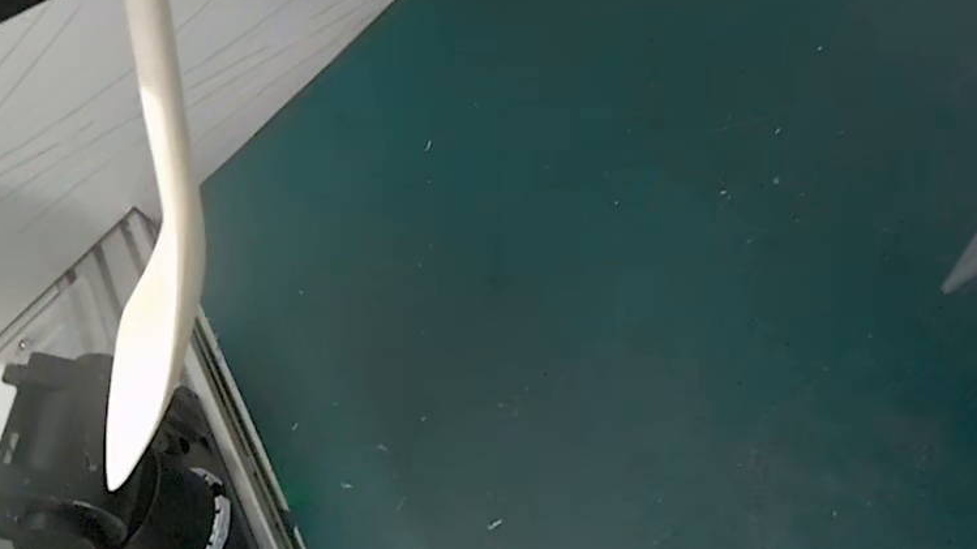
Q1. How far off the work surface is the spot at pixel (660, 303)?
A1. about 0.0 cm

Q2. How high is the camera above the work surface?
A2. about 40.6 cm

